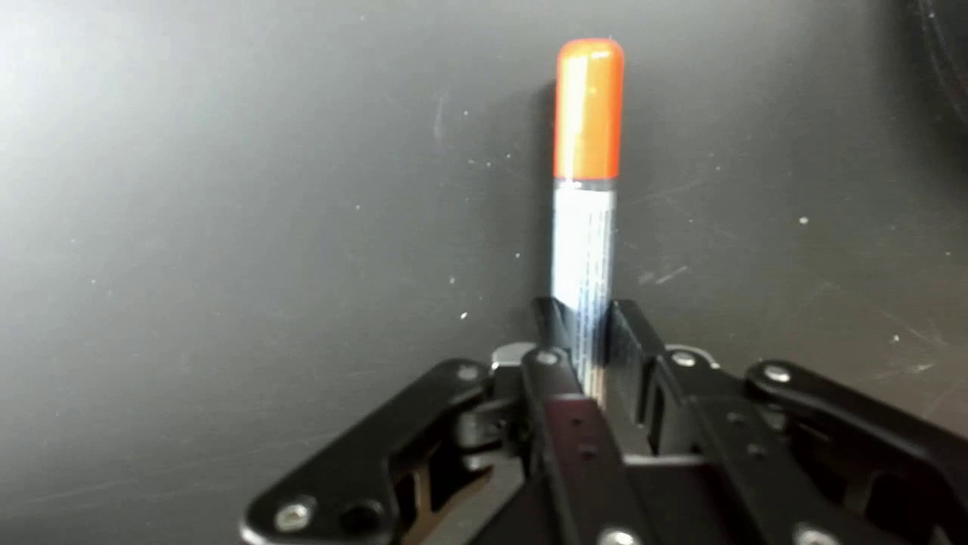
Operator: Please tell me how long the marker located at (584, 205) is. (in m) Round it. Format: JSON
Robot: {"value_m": 0.09}
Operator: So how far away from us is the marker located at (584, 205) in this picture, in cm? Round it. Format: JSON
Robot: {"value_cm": 16}
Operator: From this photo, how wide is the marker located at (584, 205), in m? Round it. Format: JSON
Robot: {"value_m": 0.02}
